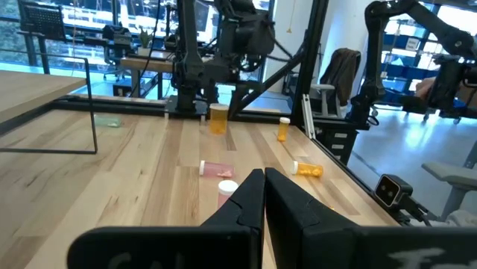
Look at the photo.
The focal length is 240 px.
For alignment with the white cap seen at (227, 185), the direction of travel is left.
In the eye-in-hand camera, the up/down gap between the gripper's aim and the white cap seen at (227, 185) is 4.6 inches down.
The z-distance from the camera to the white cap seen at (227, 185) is 12.7 inches.
